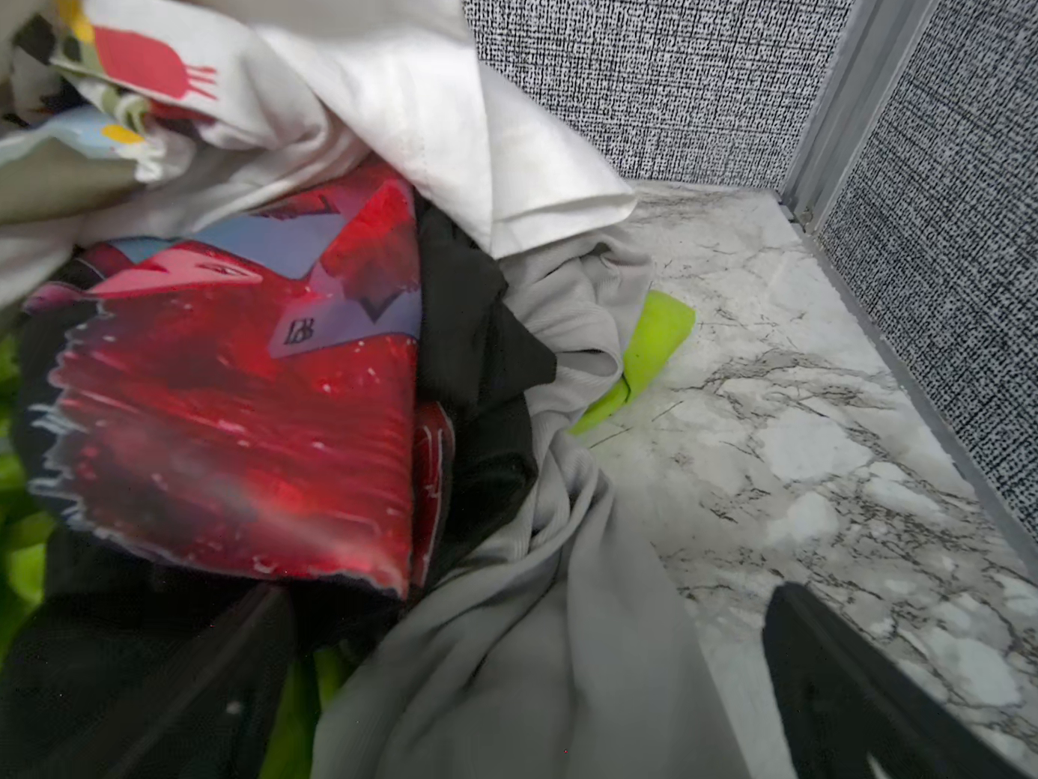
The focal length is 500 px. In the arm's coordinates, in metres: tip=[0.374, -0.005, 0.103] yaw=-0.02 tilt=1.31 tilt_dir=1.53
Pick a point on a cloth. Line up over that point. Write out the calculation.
Cloth: pixel (538, 679)
Going straight down, the gripper lands at: (516, 670)
Error right in the picture ≈ 0.005 m
Error up in the picture ≈ -0.002 m
Picture right, in the arm's axes = (cos(yaw), sin(yaw)) = (cos(-0.02), sin(-0.02)) = (1.000, -0.020)
Picture up, in the arm's axes = (-sin(yaw), cos(yaw)) = (0.020, 1.000)
Move = error right · picture right + error up · picture up = 0.005 · (1.000, -0.020) + (-0.002) · (0.020, 1.000) = (0.005, -0.002) m
Goal = tip + move = (0.374, -0.005) + (0.005, -0.002) = (0.379, -0.007) m
Length of the move = √(0.005² + (-0.002)²) = 0.005 m
Lined up to begin with (within 0.02 m)? 0.005 < 0.02, so yes
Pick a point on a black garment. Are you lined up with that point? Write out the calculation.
Black garment: pixel (478, 354)
Going straight down, the gripper lands at: (516, 670)
Error right in the picture ≈ -0.012 m
Error up in the picture ≈ 0.063 m
Picture right, in the arm's axes = (cos(yaw), sin(yaw)) = (cos(-0.02), sin(-0.02)) = (1.000, -0.020)
Picture up, in the arm's axes = (-sin(yaw), cos(yaw)) = (0.020, 1.000)
Move = error right · picture right + error up · picture up = -0.012 · (1.000, -0.020) + 0.063 · (0.020, 1.000) = (-0.011, 0.063) m
Goal = tip + move = (0.374, -0.005) + (-0.011, 0.063) = (0.363, 0.058) m
Length of the move = √((-0.011)² + 0.063²) = 0.064 m
Lined up (within 0.02 m)? 0.064 ≥ 0.02, so no
